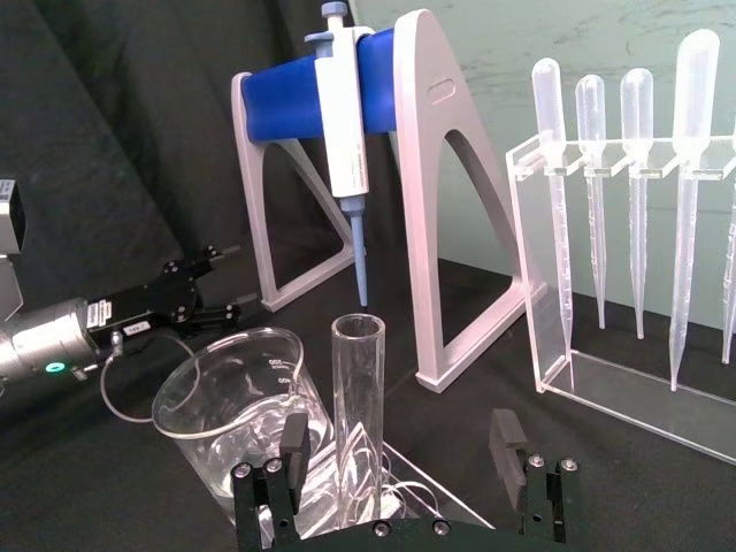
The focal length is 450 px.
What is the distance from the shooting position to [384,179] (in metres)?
1.002

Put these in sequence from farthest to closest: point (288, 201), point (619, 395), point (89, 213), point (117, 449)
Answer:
point (288, 201), point (89, 213), point (117, 449), point (619, 395)

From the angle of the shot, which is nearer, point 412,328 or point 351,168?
point 351,168

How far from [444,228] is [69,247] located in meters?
0.715

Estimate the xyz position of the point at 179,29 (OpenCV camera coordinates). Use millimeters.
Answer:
(-309, -409, 741)

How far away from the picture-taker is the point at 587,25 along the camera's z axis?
0.582 metres

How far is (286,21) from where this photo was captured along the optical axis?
2.686 feet

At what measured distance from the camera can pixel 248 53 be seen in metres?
0.804

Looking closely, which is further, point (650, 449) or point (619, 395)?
point (619, 395)

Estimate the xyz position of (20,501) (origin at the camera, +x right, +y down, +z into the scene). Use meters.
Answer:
(-0.311, 0.202, 0.403)

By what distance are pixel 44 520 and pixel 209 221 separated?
0.581m

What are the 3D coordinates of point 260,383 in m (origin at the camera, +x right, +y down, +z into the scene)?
(-0.076, 0.076, 0.322)

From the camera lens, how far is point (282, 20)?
81.5 cm

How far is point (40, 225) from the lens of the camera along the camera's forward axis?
71.2 cm

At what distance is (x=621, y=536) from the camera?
0.805ft

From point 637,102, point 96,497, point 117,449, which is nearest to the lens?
point 637,102

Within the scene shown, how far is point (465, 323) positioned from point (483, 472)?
0.563 feet

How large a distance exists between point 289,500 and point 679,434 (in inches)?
10.61

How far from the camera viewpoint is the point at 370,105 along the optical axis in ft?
1.124

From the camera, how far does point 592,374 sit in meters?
0.337

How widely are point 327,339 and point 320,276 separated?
13.9cm

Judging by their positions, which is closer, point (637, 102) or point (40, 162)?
point (637, 102)

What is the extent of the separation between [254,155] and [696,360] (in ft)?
1.528
